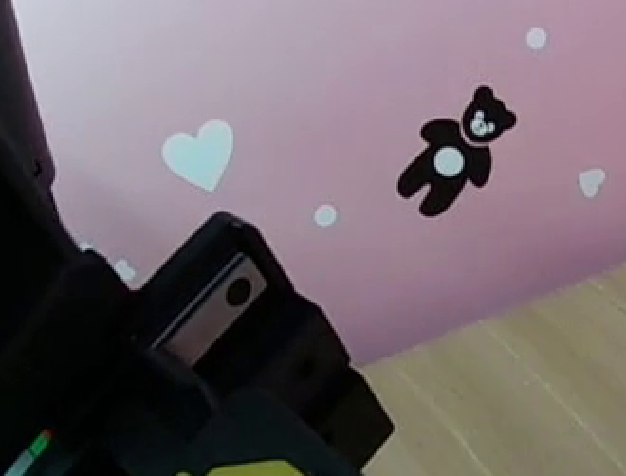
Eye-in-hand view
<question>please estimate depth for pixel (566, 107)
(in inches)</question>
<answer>Approximately 32.7 in.</answer>
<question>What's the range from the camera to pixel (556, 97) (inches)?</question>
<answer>The camera is 32.4 in from pixel (556, 97).</answer>
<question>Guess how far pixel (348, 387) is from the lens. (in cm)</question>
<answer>About 17.4 cm from the camera.</answer>
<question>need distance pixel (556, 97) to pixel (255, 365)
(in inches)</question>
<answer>Around 29.0 in, point to point.</answer>
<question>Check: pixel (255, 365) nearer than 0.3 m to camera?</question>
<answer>yes</answer>
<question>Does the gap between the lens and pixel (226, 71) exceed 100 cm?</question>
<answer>no</answer>
